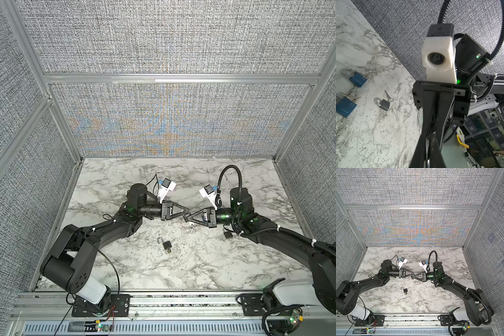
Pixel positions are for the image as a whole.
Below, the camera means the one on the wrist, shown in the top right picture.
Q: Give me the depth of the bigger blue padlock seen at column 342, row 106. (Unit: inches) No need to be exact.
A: Approximately 9 in.
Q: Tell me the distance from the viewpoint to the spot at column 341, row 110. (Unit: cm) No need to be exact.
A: Approximately 23 cm.
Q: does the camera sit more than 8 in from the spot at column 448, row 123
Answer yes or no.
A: No.
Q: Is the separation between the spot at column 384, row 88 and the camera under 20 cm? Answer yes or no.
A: No.
